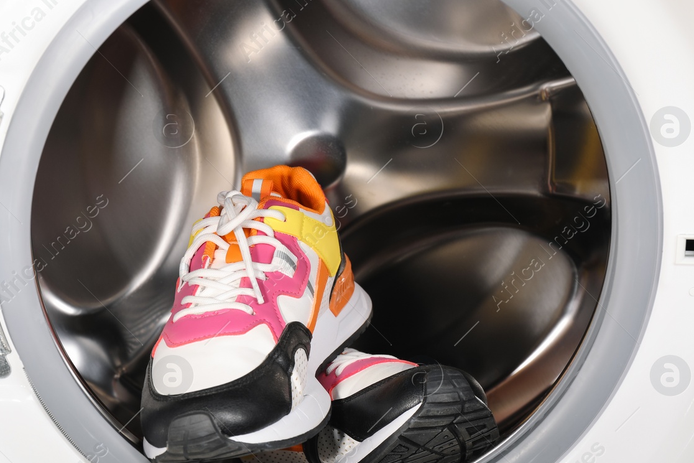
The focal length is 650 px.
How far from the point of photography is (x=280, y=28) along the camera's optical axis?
2.84 ft

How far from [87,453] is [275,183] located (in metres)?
0.37

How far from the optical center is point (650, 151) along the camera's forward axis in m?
0.48

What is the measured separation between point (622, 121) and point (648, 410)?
0.71 feet

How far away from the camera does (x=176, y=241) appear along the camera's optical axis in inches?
33.5

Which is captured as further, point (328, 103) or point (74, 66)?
point (328, 103)

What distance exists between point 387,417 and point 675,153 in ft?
1.12

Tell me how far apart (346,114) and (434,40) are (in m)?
0.15

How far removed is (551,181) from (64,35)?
23.8 inches

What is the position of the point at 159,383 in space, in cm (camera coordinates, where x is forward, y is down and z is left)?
(57, 14, 17)

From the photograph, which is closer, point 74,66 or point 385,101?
point 74,66

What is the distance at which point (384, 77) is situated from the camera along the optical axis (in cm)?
89

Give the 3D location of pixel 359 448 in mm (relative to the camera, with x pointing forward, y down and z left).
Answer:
(645, 216, -12)

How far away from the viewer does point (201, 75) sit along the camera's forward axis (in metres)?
0.86

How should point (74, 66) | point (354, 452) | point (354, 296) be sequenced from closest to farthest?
point (74, 66) < point (354, 452) < point (354, 296)

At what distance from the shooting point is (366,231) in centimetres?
93

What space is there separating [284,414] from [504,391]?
1.10ft

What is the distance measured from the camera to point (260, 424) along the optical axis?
1.81 feet

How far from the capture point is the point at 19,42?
1.49 ft

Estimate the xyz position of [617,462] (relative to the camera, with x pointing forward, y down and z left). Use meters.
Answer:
(0.51, 0.18, -0.21)

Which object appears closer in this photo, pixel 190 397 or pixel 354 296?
pixel 190 397

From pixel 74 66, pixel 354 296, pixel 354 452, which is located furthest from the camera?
pixel 354 296

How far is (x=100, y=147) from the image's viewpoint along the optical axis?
79 centimetres
